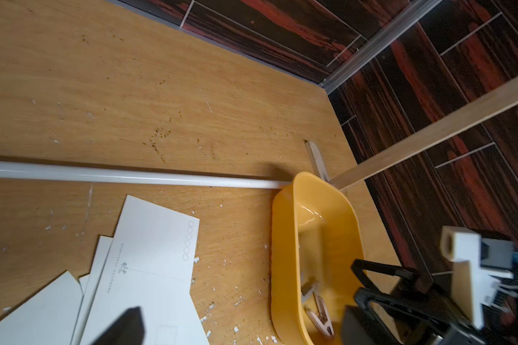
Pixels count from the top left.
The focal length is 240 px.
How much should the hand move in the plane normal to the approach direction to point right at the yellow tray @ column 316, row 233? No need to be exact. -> 14 cm to the right, 19 cm down.
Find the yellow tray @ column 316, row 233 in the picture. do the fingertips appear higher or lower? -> Lower.
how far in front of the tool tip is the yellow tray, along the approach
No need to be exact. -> 29 cm.
